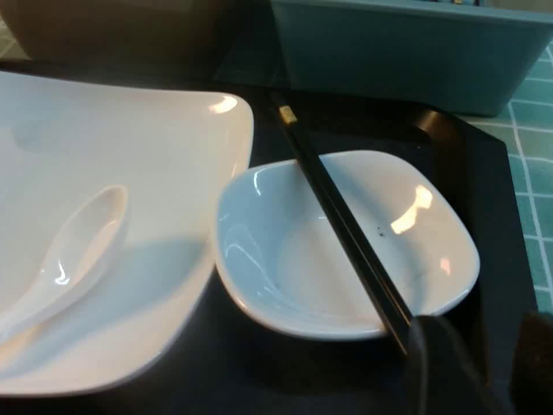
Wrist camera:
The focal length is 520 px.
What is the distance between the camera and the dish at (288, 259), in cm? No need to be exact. It's 29 cm away.
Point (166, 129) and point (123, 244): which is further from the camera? I'd go with point (166, 129).
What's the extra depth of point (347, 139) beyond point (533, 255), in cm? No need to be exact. My estimate is 8 cm.
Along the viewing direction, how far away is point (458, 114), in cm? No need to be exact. Estimated at 40 cm.
